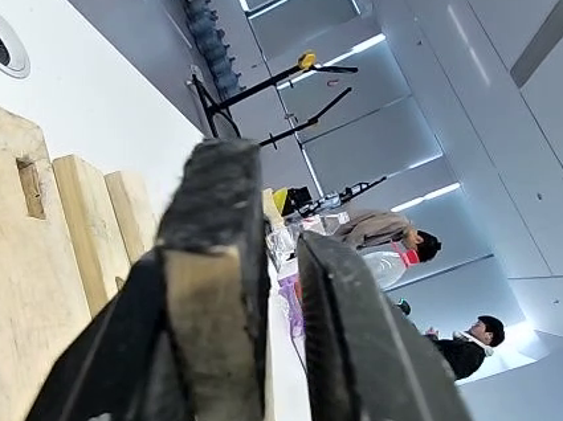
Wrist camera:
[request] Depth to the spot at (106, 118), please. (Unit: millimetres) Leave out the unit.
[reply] 415
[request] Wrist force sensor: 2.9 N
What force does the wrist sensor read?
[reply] 2.9 N
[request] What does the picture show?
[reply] A sideways view past dark gripper fingers shows pale wooden pieces on a white surface, with two people and some equipment in a bright room behind.
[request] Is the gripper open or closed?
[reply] The gripper is open, with a gap between its fingers.
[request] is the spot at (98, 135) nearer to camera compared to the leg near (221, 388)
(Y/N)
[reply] N
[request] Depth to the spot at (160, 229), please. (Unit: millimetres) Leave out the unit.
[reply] 61
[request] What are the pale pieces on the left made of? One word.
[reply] Wood
